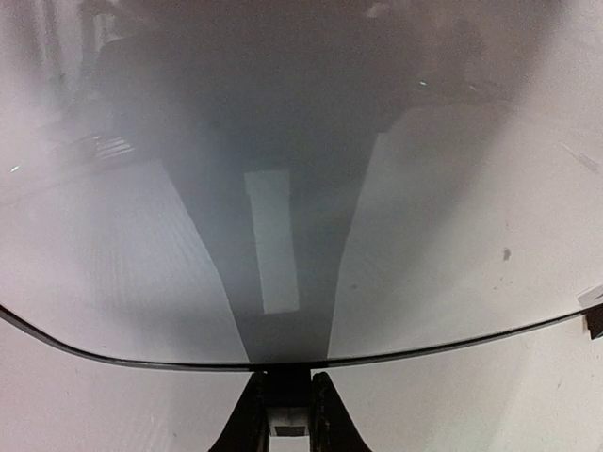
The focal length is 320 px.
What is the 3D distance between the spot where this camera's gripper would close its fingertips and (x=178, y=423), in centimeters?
4.8

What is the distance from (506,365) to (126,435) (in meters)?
0.157

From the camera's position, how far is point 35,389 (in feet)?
0.309

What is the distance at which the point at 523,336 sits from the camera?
0.108m

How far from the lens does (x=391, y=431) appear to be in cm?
9.9

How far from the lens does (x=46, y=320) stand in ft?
0.313

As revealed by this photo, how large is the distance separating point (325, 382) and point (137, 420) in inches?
3.02

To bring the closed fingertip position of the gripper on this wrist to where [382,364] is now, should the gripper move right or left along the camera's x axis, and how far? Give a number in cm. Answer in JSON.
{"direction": "right", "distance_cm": 3.2}

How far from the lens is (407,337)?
0.330 ft

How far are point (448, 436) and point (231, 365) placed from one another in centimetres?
9.1

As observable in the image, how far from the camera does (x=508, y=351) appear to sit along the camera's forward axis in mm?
107

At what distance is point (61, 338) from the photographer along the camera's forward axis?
100 mm

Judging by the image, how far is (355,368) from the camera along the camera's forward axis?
105 mm

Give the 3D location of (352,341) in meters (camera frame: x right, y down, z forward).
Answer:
(0.019, 0.039, 0.098)

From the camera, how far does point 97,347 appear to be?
0.100m

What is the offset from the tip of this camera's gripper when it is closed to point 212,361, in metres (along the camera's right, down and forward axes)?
(-0.029, -0.002, 0.009)

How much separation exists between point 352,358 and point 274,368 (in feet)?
0.092

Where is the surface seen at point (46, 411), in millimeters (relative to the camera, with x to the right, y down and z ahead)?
(-107, 83, 93)

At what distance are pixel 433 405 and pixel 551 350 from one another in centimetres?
6.6

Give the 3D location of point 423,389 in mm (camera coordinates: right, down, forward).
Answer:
(50, 64, 104)

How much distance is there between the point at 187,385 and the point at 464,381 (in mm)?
106
